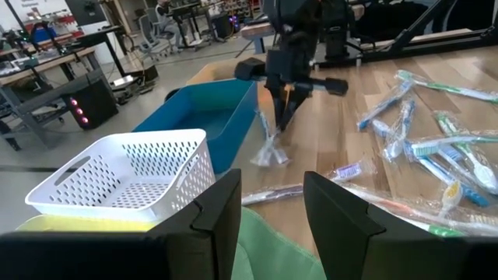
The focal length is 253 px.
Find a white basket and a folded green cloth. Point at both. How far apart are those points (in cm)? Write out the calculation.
White basket: at (133, 175), depth ≈ 42.6 cm
Folded green cloth: at (268, 252), depth ≈ 26.2 cm
Difference in the image plane ≈ 22.6 cm
Depth difference = 42.6 − 26.2 = 16.4 cm
Distance = √(difference in the image plane² + depth difference²) = √(22.6² + 16.4²) = 27.9 cm
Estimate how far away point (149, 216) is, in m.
0.241
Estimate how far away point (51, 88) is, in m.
2.947
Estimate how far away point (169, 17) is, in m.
5.288
